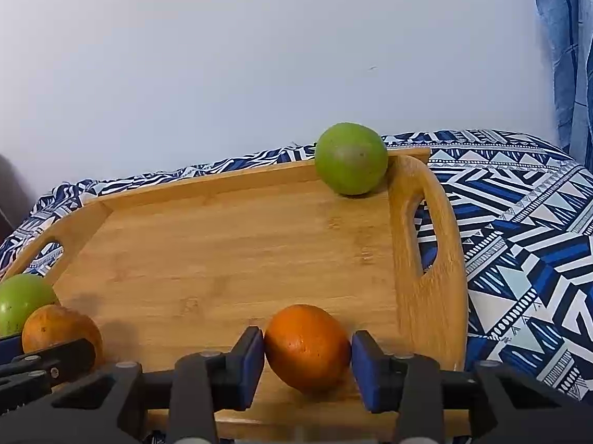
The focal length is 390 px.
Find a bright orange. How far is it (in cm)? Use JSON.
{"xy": [307, 345], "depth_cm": 13.7}
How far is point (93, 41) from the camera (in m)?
0.446
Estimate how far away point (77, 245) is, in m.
0.347
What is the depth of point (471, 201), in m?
0.301
